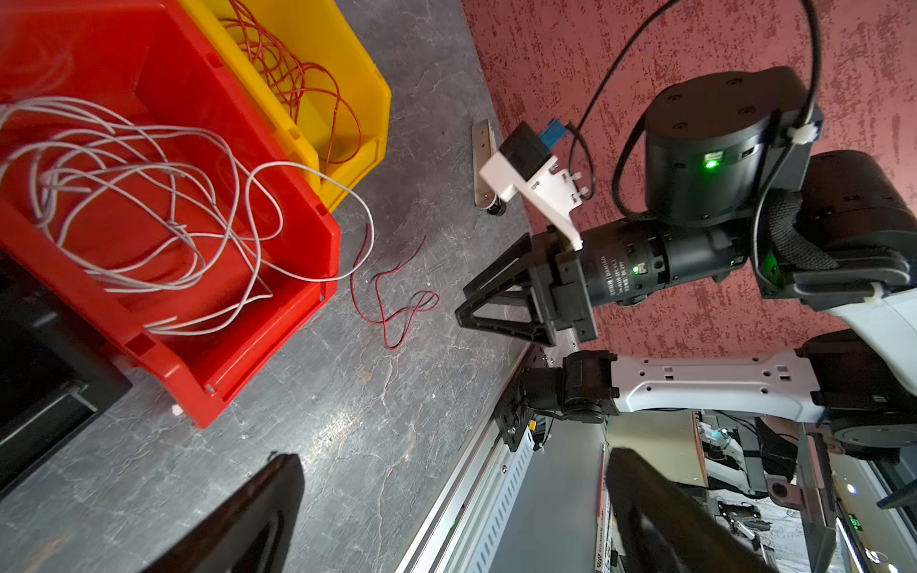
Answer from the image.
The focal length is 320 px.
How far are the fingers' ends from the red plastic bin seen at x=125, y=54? That's about 25 centimeters.
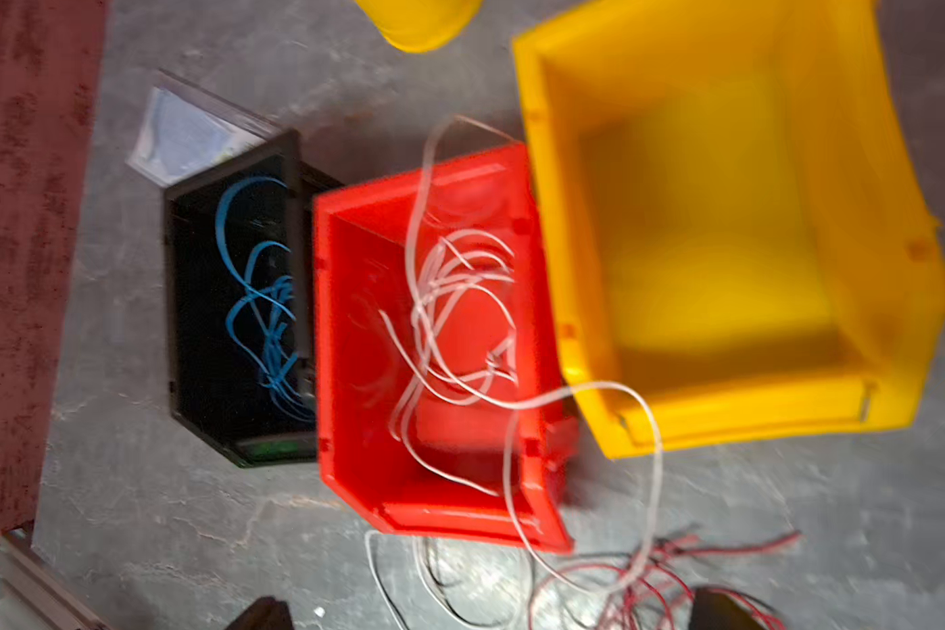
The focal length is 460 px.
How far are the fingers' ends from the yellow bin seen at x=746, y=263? That's about 21 centimeters.
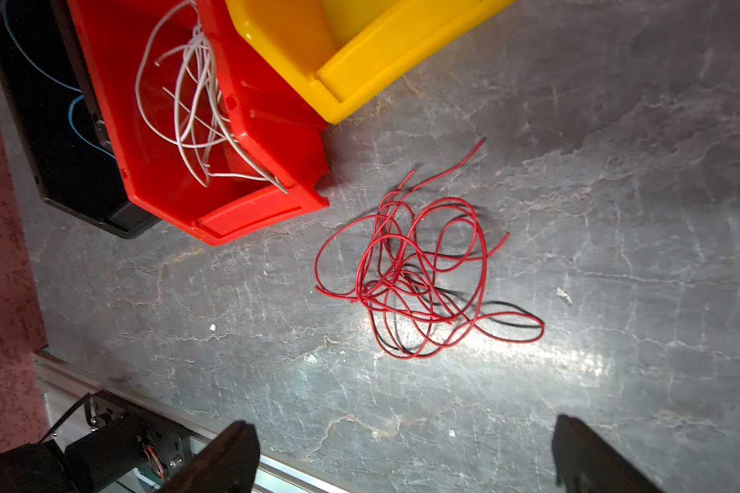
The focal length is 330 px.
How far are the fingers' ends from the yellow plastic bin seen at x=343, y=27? That's about 23 centimeters.
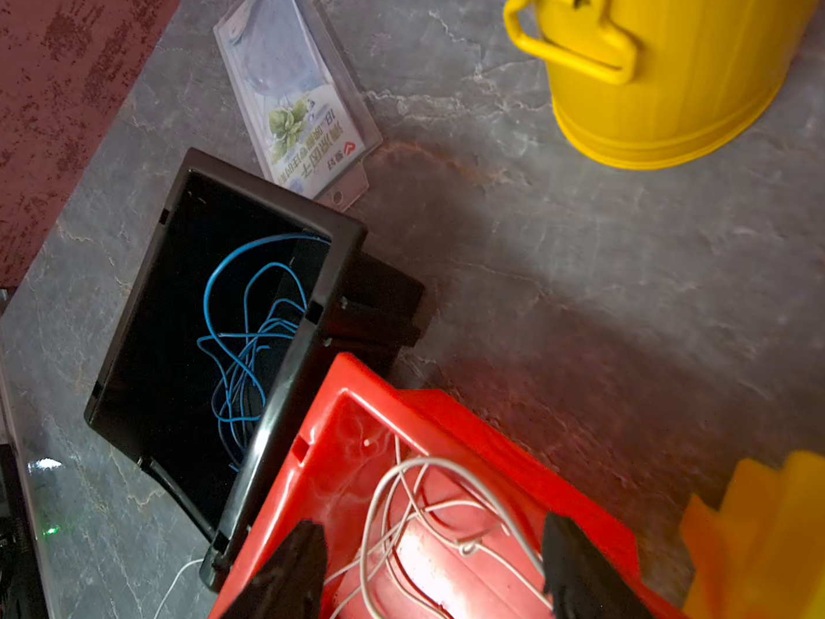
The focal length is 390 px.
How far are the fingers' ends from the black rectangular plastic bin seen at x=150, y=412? That's about 20 centimeters.
